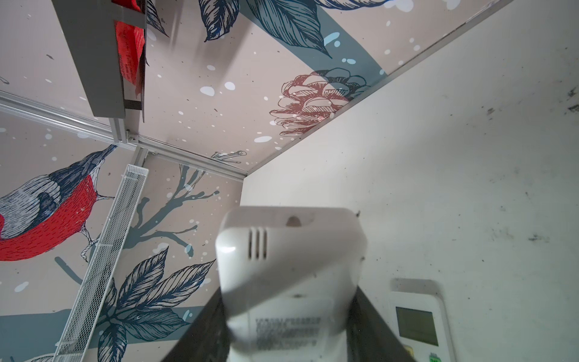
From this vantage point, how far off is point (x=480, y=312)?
The camera is 18.8cm from point (x=480, y=312).

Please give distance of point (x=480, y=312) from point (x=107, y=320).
They're about 81.2cm apart.

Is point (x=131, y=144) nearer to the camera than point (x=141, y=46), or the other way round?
Point (x=141, y=46), by the look of it.

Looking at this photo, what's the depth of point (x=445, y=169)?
It's roughly 24.1cm from the lens.

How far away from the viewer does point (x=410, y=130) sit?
About 28.9cm from the camera.

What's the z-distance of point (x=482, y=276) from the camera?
It's roughly 19.3cm from the lens.

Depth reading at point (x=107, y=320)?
It's roughly 55.7cm from the lens.

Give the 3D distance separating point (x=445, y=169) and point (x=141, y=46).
It's about 35.1cm.

